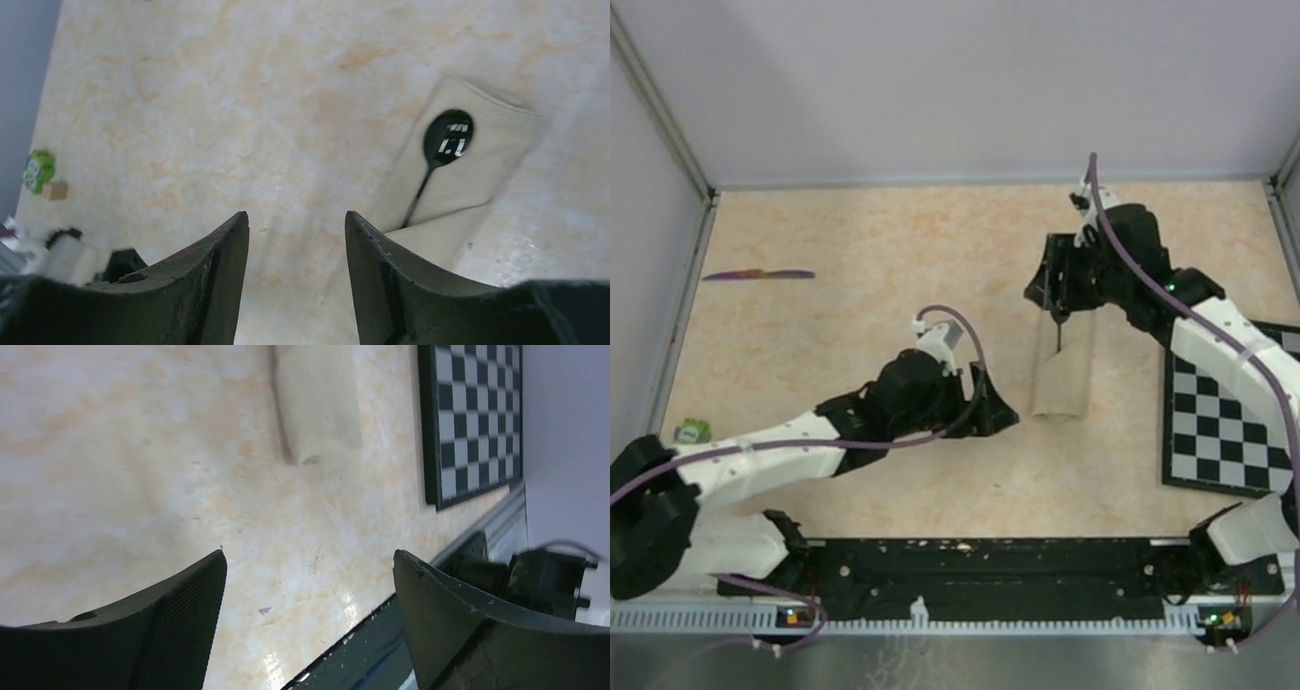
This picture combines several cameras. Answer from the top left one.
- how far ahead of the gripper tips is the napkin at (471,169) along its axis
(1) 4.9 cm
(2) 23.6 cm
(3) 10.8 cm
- (3)
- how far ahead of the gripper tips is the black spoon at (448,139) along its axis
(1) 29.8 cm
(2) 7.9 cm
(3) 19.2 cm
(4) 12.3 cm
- (4)
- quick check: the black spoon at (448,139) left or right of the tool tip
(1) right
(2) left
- (1)
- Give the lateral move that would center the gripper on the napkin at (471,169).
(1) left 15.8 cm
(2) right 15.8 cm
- (2)
